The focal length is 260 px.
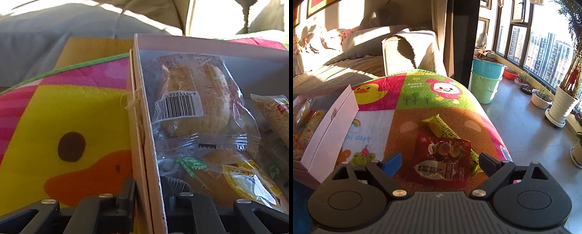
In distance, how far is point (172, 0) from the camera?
0.810 meters

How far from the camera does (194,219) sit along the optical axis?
7.9 cm

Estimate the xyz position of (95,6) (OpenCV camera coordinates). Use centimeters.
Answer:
(-13.8, -31.6, 69.5)

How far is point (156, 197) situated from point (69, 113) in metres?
0.156

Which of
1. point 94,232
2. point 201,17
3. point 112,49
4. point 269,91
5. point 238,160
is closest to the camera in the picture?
point 94,232

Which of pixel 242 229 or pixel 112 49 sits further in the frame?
pixel 112 49

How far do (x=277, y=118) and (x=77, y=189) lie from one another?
0.534 feet

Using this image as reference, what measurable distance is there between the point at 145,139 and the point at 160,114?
4.3 cm

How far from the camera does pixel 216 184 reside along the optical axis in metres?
0.136

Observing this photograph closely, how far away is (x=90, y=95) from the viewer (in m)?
0.256

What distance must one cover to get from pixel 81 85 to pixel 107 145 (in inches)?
3.55

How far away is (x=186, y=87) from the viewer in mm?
177

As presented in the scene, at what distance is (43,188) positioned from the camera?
16.8cm

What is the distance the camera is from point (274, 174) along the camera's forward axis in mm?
184

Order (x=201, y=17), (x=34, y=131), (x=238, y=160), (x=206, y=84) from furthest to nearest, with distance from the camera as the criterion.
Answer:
(x=201, y=17) > (x=34, y=131) > (x=206, y=84) > (x=238, y=160)

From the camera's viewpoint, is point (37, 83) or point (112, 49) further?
point (112, 49)

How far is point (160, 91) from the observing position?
0.178 meters

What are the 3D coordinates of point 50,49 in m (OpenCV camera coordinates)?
(-0.242, -0.177, 0.636)

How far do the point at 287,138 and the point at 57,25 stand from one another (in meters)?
0.610

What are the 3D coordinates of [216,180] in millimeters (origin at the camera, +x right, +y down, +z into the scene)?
(40, 35, 137)

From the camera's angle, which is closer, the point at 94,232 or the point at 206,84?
the point at 94,232

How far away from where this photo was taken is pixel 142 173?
0.388ft

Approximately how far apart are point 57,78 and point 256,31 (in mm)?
565
